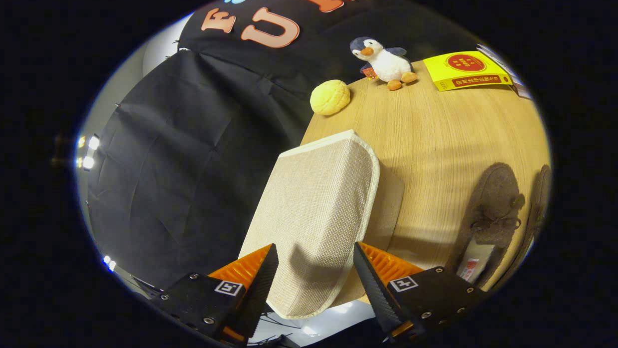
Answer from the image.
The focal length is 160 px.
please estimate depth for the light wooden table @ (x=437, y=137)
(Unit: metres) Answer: That's 0.238 metres.
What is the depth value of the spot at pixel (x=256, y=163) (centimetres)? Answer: 95.6 centimetres, roughly.
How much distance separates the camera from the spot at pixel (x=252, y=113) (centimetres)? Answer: The spot at pixel (x=252, y=113) sits about 92.6 centimetres away.
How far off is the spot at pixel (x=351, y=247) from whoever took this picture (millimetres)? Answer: It's roughly 137 millimetres from the lens.
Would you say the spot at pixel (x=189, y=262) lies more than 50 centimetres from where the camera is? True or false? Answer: true
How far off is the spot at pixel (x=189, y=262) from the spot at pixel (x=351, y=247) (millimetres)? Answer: They're about 1056 millimetres apart.
